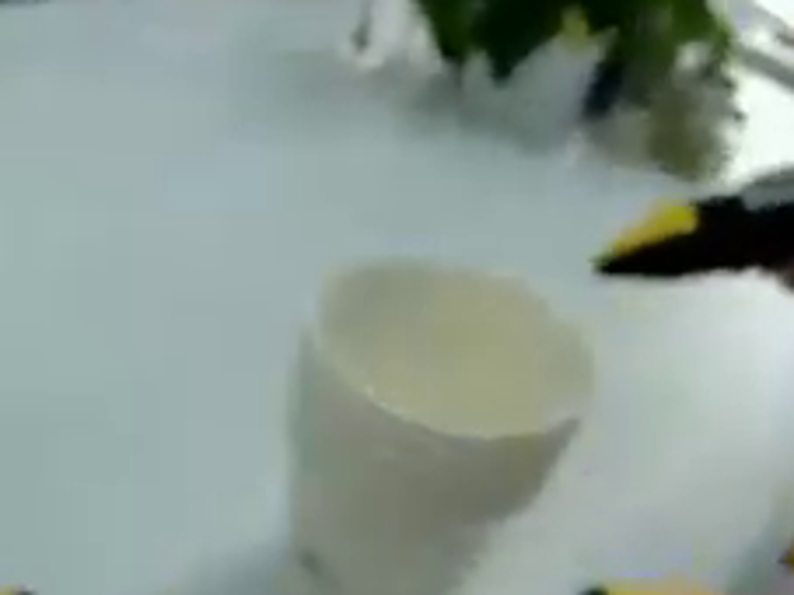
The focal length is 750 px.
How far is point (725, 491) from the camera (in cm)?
30.4
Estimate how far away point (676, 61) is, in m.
0.669
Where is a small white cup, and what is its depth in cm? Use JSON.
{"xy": [438, 376], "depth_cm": 20.6}
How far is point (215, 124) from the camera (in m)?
0.601
